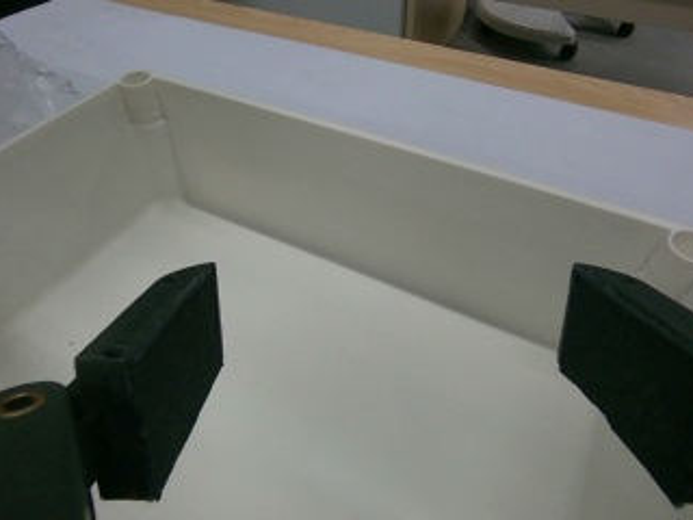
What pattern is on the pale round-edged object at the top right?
It is covered in small dark dots, like little holes.
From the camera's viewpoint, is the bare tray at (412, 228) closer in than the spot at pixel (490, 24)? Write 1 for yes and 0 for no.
1
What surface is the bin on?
A pale, wood-edged tabletop
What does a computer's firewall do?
It monitors network traffic and blocks connections that its rules don't allow.
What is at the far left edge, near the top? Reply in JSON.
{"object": "clear crinkled plastic"}
